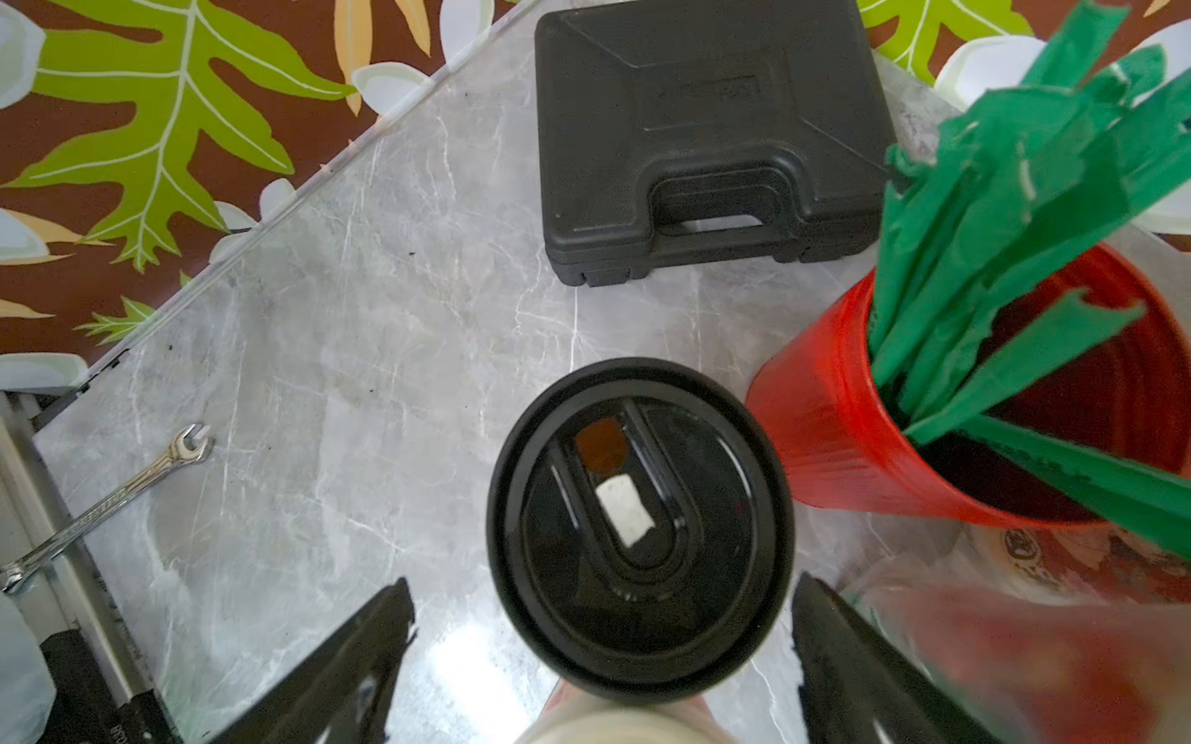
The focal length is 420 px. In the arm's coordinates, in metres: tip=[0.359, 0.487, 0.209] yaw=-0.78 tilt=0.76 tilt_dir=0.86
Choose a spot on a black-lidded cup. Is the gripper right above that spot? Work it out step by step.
Black-lidded cup: at (639, 515)
Where the gripper would land: (598, 598)
Error right in the picture ≈ 0.011 m
Error up in the picture ≈ 0.019 m
Picture right, in the arm's axes = (cos(yaw), sin(yaw)) = (cos(-0.78), sin(-0.78)) = (0.711, -0.703)
Picture up, in the arm's axes = (-sin(yaw), cos(yaw)) = (0.703, 0.711)
Move = error right · picture right + error up · picture up = 0.011 · (0.711, -0.703) + 0.019 · (0.703, 0.711) = (0.021, 0.006) m
New position = tip + move = (0.359, 0.487) + (0.021, 0.006) = (0.380, 0.493) m
Distance to move = √(0.021² + 0.006²) = 0.022 m
Lined up (within 0.02 m)? 0.022 ≥ 0.02, so no
